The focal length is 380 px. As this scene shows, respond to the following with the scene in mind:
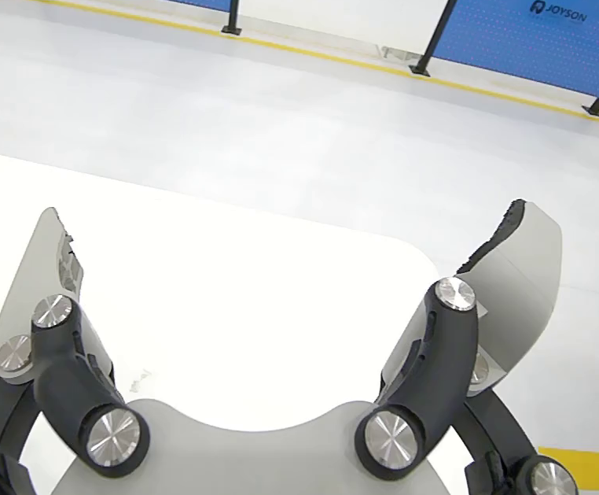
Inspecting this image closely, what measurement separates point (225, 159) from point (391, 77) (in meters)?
1.50

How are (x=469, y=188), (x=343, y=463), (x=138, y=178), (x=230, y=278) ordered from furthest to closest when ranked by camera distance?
(x=469, y=188) > (x=138, y=178) > (x=230, y=278) > (x=343, y=463)

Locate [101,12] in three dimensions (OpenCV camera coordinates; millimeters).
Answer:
(-1384, -1582, 2245)

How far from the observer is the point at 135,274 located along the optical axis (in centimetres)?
38.5

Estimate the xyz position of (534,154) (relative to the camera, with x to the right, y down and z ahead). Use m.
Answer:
(1.358, -0.521, 2.200)

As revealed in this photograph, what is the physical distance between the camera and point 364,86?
91.40 inches

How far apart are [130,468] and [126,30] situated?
278.6 cm

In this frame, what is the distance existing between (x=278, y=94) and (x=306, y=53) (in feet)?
2.09

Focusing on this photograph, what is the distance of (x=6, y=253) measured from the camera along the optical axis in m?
0.37

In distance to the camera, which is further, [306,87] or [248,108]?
[306,87]

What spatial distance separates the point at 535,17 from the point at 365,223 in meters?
2.16

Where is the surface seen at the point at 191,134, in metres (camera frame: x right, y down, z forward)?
(-0.536, -0.515, 1.692)

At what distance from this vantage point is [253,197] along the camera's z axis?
5.048 feet

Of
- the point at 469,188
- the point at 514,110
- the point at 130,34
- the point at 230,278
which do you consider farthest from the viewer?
the point at 514,110

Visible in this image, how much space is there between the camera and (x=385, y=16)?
2.44m

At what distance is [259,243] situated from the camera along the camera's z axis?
1.449 feet

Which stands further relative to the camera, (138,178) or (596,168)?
(596,168)

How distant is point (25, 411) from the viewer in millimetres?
82

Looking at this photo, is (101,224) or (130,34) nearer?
(101,224)

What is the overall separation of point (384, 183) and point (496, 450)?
173.0cm

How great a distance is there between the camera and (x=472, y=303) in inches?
3.44

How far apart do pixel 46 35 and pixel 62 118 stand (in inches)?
34.59

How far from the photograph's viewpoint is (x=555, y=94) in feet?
9.29
